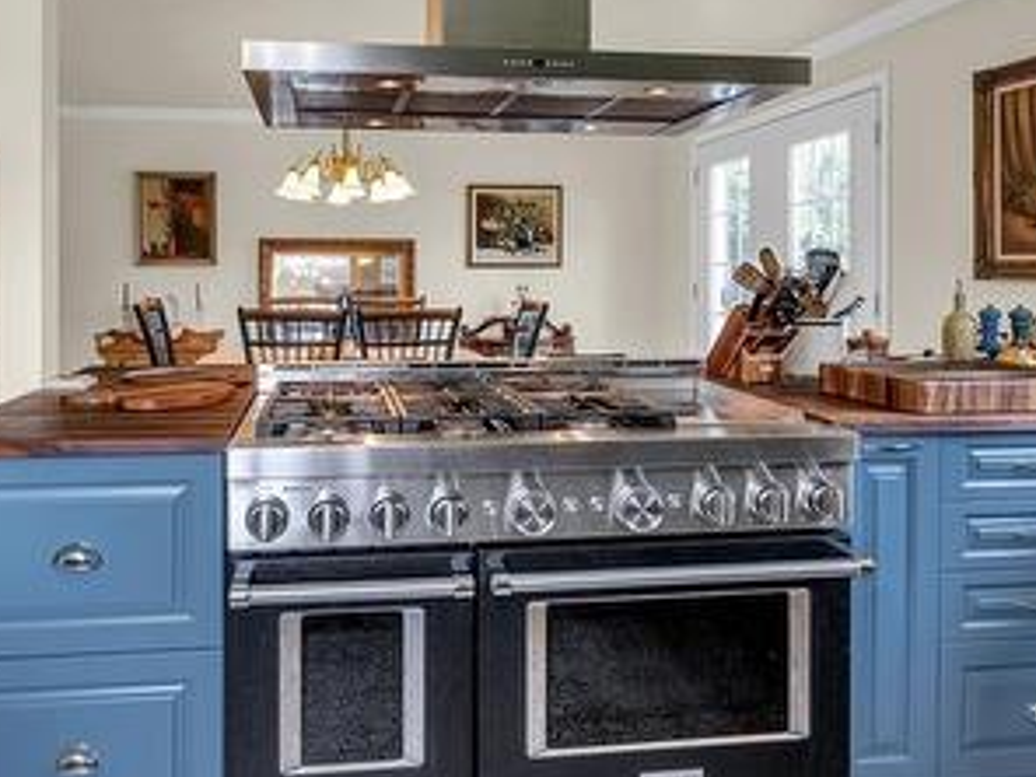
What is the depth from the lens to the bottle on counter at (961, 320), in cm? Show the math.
Edge pixels: (959, 280), (959, 361)
Actual span across the view ≈ 22.8 cm
Span in the image = 361 - 280 = 81 px
Focal length ≈ 930 px
Distance from the camera = focal length * actual span / span in the image = 930 * 22.8 / 81 = 261.8 cm
